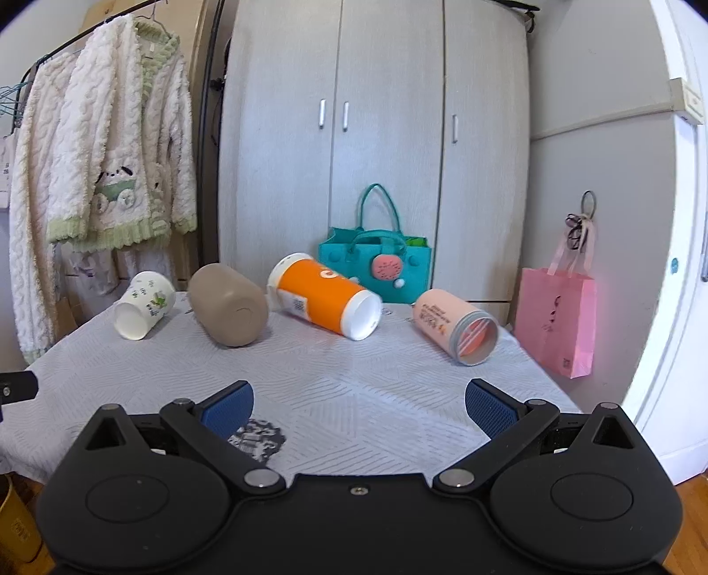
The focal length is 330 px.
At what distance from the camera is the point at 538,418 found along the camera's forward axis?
7.5 centimetres

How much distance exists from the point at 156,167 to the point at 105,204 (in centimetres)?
20.0

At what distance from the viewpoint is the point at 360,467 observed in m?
0.205

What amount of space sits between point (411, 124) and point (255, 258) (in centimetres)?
65.8

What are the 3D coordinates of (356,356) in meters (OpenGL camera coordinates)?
(-0.002, -0.052, -0.355)

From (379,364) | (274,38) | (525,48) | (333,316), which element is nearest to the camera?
(379,364)

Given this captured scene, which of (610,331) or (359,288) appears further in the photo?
(610,331)

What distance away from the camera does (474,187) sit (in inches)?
40.04

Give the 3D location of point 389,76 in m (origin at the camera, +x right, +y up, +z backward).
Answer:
(0.099, 0.734, -0.855)

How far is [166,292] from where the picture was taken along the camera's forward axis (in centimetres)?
38.1

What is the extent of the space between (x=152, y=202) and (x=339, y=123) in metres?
0.589

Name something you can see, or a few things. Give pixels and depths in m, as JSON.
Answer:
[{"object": "grey patterned cloth", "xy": [354, 376], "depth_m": 0.315}, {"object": "pink bag", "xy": [558, 319], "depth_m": 0.797}, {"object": "pink cup", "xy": [456, 325], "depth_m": 0.338}, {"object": "tan cup", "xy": [228, 305], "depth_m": 0.322}, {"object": "teal bag", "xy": [376, 270], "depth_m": 0.838}]

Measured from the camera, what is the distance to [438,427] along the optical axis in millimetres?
250

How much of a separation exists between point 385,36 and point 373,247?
72.9 cm

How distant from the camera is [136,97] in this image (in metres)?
0.540

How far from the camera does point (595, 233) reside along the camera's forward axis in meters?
0.717

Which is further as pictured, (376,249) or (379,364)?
(376,249)

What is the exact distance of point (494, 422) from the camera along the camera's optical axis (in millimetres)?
102
